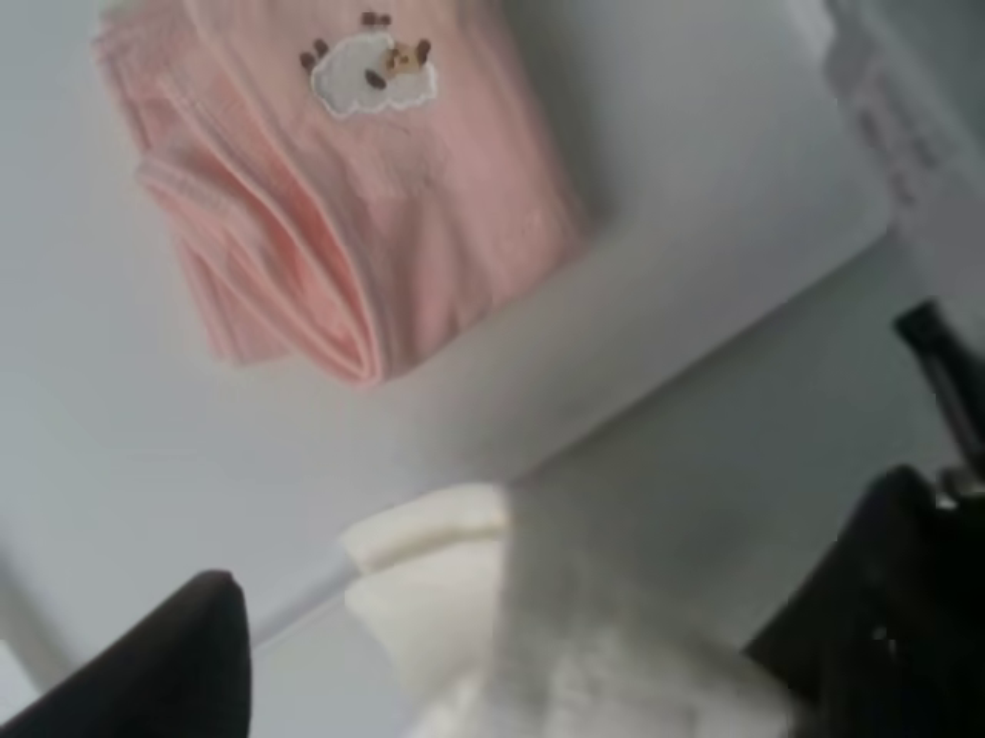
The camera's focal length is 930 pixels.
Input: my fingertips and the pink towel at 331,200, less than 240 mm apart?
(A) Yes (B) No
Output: A
